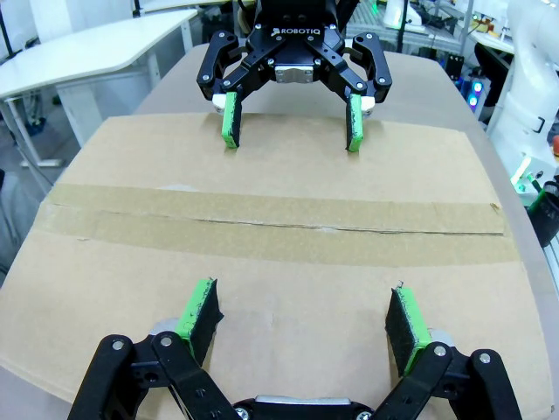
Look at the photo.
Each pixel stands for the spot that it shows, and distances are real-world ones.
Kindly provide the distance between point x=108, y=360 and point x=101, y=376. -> 6 millimetres
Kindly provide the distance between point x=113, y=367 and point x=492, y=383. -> 115 millimetres
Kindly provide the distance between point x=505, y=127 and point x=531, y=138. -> 68 millimetres
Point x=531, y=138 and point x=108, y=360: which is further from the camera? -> Point x=531, y=138
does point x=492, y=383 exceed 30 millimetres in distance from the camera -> Yep
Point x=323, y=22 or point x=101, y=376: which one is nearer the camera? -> Point x=101, y=376
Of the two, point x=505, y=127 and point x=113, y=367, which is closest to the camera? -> Point x=113, y=367
